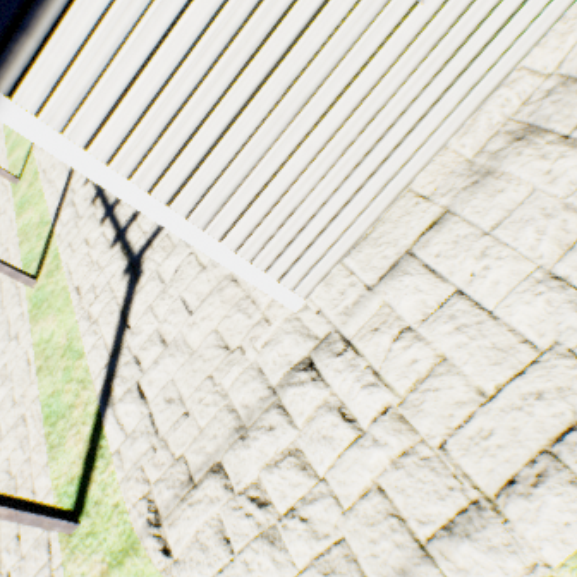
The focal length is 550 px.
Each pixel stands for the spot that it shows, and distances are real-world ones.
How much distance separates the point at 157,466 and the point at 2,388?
428 cm

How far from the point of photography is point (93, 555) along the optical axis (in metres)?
4.83

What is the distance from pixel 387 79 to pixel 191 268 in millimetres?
2862

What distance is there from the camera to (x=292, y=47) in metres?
3.43

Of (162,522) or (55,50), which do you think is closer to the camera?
(55,50)

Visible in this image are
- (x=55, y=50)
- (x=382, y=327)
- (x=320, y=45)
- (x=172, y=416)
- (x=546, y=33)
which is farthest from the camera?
(x=172, y=416)

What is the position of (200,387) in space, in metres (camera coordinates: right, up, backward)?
(-0.82, -0.90, -4.92)

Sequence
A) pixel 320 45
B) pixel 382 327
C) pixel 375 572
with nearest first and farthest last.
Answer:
pixel 375 572
pixel 320 45
pixel 382 327

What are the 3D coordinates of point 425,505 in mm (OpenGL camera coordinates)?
(739, -1232, -3293)

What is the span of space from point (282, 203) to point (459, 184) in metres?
1.24

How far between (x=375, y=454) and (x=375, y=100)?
92.0 inches

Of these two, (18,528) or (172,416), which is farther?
(18,528)

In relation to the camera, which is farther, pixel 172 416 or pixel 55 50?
pixel 172 416

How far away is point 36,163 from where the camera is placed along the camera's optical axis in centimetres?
1175

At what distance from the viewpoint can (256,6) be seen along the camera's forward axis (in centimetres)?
319

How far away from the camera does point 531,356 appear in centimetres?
333

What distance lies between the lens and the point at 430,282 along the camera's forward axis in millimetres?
3941

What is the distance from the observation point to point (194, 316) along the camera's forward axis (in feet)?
17.8

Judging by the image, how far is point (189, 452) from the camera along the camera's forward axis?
4.63 metres

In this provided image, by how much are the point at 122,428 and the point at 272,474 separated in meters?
2.07

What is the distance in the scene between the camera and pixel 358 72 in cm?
373

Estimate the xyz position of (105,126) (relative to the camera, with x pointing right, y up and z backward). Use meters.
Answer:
(-1.09, 0.96, -3.12)

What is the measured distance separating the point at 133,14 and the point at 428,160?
96.4 inches
